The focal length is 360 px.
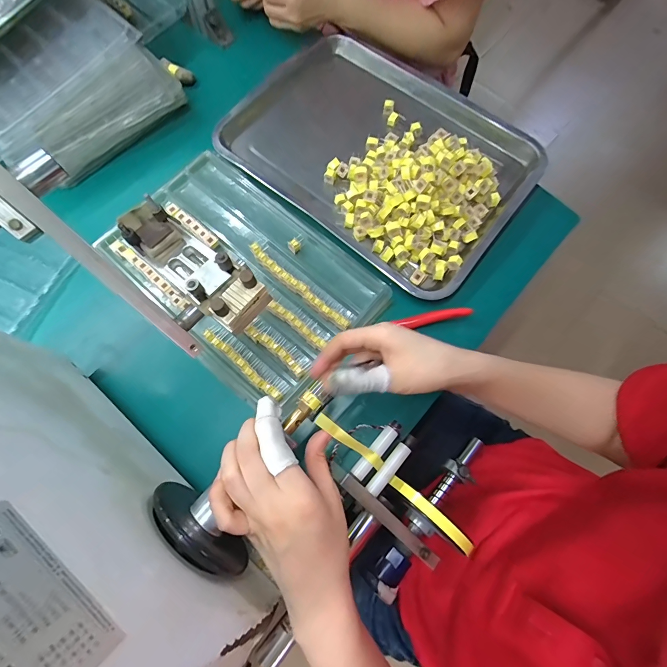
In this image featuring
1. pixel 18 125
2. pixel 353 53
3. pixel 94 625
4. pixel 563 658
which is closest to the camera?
pixel 94 625

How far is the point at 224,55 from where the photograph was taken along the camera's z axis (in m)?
0.547

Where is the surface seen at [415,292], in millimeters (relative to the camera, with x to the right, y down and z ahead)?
(98, -49, 431)

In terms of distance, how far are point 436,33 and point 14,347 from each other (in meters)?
0.672

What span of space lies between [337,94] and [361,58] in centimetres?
6.4

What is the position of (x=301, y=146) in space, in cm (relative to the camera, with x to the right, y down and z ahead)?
(-4.4, -25.6, 49.5)

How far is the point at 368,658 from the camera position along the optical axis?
26.2cm

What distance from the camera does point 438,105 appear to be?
51.5cm

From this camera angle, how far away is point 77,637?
134mm

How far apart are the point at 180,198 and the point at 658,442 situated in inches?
21.63

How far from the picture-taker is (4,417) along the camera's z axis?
0.216 metres

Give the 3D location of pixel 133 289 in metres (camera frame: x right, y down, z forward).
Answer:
(-0.140, -0.031, 0.254)

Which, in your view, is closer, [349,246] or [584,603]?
[584,603]

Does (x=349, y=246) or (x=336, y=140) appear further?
(x=336, y=140)

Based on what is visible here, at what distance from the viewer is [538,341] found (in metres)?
1.810

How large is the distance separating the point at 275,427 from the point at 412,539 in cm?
16.7

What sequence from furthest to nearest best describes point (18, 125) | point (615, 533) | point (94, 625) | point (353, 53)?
1. point (353, 53)
2. point (18, 125)
3. point (615, 533)
4. point (94, 625)

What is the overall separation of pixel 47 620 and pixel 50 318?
1.293 ft

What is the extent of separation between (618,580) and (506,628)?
9.3 centimetres

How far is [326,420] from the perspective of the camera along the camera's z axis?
291 millimetres

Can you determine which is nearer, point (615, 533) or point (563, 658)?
point (563, 658)

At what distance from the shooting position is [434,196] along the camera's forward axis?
1.481 feet

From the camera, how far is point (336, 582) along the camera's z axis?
255 millimetres
